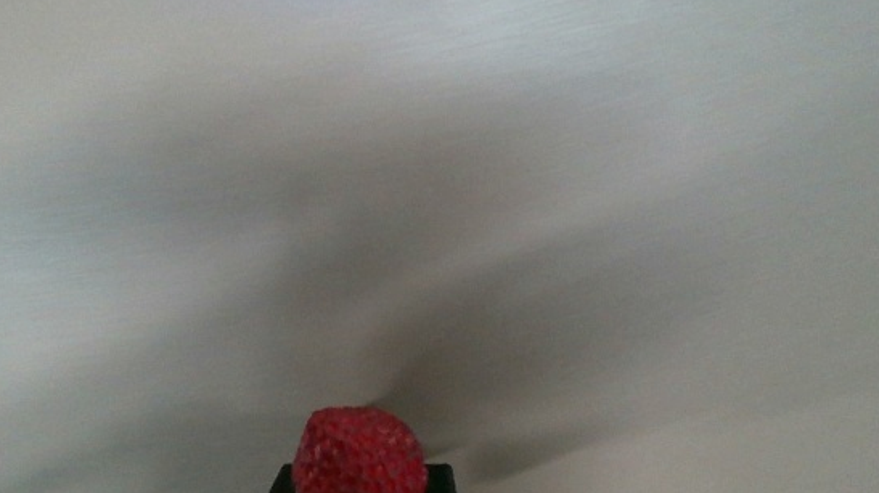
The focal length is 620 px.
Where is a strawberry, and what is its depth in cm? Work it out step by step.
Position in the image: (359, 464)
Opposite edges: (293, 480), (426, 480)
Span in the image = 426 − 293 = 133 px
True span ≈ 3.0 cm
Distance from the camera = focal length × true span / span in the image = 620 × 3.0 / 133 = 14.0 cm
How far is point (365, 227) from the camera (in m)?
0.15
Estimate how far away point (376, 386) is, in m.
0.16
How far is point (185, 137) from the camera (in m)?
0.15
